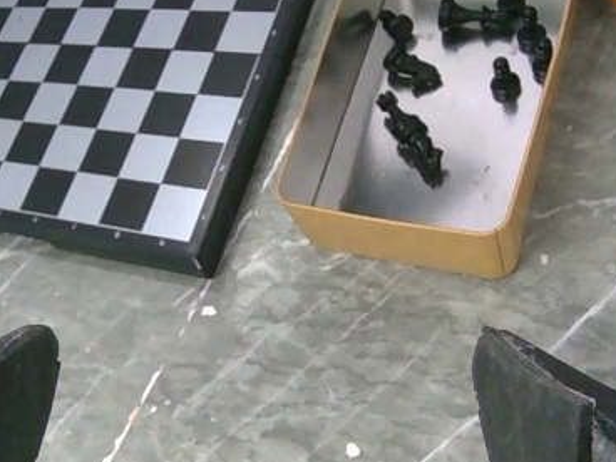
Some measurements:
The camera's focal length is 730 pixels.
- the depth at the spot at [390, 442]?
1: 10cm 2: 34cm 3: 18cm
- 2
- Any idea how far the marbled desk at [606, 297] is from the spot at [238, 143]?
1: 22cm 2: 42cm
- 1
- What's the depth of the marbled desk at [606, 297] in this frame?
1: 62cm 2: 34cm
- 2
- Looking at this photo, what's the depth of the spot at [238, 143]?
1: 27cm 2: 43cm
- 2
